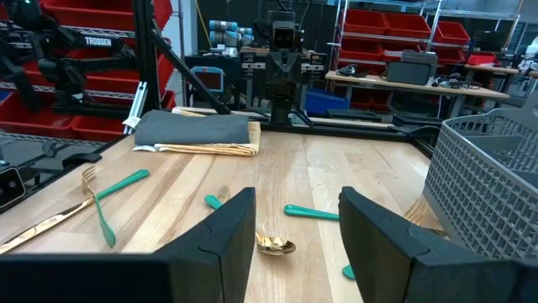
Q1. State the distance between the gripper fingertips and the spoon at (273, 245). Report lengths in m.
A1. 0.214 m in a straight line.

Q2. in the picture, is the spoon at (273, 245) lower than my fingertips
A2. Yes.

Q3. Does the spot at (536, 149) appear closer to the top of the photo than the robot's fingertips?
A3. Yes.

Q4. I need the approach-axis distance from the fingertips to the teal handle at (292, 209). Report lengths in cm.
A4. 24.1 cm ahead.

